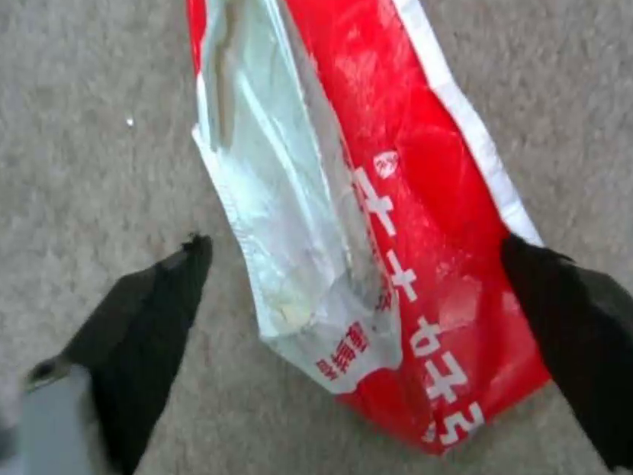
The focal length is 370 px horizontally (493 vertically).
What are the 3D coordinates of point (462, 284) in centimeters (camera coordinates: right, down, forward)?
(4.6, 1.1, 11.5)

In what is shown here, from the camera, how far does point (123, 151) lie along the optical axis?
0.165 metres

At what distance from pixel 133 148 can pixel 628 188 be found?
197mm

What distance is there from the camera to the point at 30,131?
0.569ft

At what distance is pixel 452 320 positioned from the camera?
113mm

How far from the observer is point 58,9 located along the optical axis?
0.581ft

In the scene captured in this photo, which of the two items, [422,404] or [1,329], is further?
[1,329]

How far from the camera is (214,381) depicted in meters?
0.149

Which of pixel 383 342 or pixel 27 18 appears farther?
pixel 27 18

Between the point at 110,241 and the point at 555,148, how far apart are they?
18.3cm

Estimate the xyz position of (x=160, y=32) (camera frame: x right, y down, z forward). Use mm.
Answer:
(-69, -68, 168)

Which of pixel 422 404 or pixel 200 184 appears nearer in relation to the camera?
pixel 422 404

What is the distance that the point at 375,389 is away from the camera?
0.111 m

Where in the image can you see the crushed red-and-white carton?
(412, 205)

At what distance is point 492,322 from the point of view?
4.46 inches

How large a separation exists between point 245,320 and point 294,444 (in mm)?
41

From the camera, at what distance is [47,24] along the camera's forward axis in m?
0.177

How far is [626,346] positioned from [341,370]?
69mm
